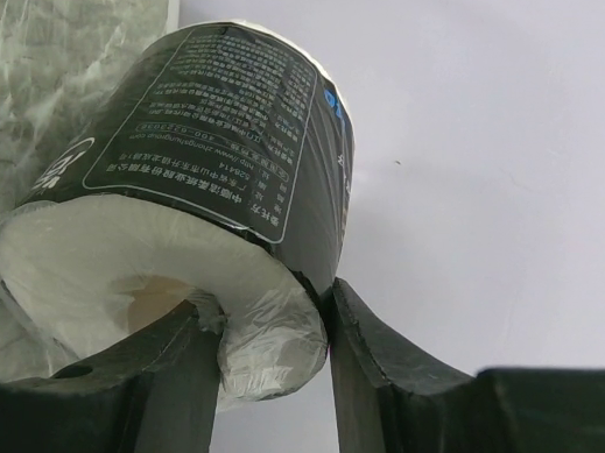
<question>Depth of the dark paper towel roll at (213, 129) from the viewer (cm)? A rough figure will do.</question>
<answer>Approximately 12 cm.</answer>
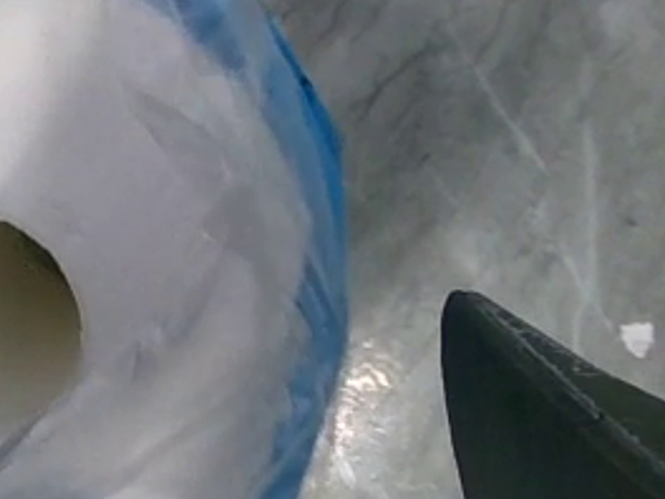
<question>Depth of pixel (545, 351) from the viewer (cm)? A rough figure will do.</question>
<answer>Approximately 12 cm.</answer>
